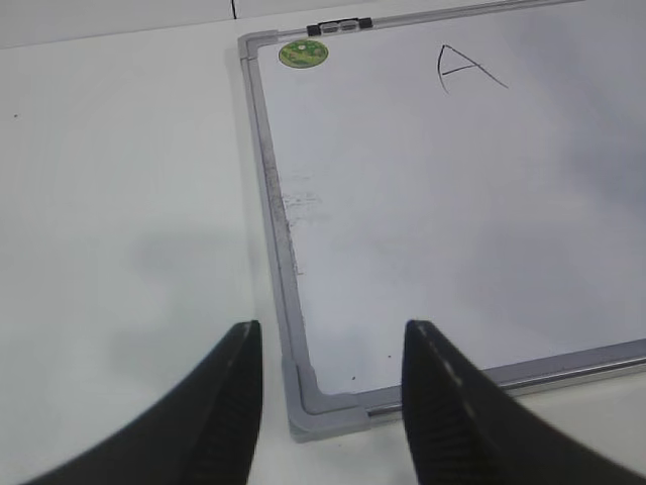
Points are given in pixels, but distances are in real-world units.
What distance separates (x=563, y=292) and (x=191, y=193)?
0.304 meters

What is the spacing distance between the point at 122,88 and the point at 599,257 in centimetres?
47.8

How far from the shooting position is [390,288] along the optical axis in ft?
1.170

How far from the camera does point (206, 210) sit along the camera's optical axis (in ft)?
1.378

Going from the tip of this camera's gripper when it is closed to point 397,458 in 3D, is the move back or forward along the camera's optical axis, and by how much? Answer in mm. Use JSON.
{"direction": "forward", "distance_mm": 173}

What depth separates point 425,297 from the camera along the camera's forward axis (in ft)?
1.149

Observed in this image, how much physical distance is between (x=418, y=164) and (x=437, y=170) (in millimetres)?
18

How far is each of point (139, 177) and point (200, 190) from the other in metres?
0.060

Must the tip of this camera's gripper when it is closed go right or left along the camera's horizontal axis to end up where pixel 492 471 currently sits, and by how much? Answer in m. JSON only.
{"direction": "right", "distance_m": 0.019}

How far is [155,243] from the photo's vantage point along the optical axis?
0.401m

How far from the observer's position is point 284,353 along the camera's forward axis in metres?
0.330

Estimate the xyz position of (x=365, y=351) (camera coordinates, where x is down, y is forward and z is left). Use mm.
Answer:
(82, 327, -28)

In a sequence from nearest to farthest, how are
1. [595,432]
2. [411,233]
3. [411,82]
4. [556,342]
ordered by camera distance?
[595,432]
[556,342]
[411,233]
[411,82]

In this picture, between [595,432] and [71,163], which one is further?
[71,163]

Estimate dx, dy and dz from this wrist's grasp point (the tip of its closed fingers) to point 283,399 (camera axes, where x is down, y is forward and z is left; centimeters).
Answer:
(7.9, 19.6, 2.8)

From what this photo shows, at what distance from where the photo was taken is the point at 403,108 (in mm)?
481

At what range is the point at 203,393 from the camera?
84mm

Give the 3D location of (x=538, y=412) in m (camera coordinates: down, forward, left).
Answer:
(0.114, 0.306, -0.131)

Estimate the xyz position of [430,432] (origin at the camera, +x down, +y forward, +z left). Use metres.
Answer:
(0.039, 0.094, -0.020)

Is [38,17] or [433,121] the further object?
[38,17]

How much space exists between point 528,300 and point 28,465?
334 mm

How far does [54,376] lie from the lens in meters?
0.334

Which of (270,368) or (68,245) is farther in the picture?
(68,245)

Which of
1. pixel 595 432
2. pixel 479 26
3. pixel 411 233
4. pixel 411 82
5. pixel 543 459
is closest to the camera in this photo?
pixel 543 459

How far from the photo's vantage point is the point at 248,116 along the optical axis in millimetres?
491

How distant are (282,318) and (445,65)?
0.330 metres

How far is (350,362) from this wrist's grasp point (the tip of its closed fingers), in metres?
0.211
